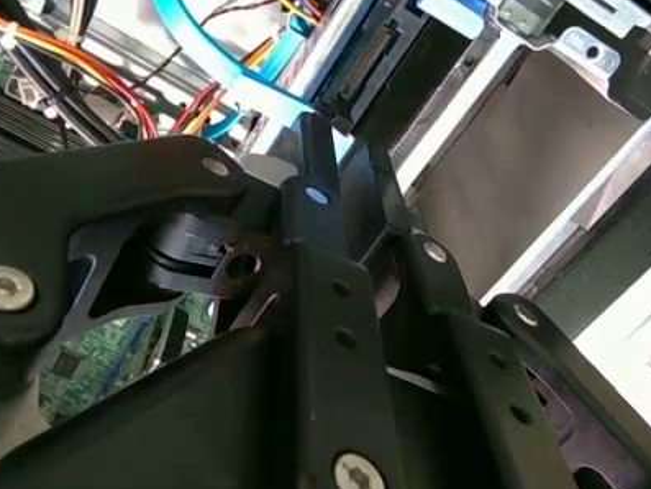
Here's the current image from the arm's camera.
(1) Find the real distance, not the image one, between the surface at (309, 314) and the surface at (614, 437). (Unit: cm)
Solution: 5.2 cm
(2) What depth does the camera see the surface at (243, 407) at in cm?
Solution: 7.6 cm
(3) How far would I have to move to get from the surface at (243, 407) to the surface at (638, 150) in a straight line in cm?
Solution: 13.4 cm
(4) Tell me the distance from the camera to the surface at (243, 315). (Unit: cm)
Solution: 10.6 cm
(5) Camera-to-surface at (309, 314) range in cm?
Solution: 8.5 cm
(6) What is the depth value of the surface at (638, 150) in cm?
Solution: 16.7 cm
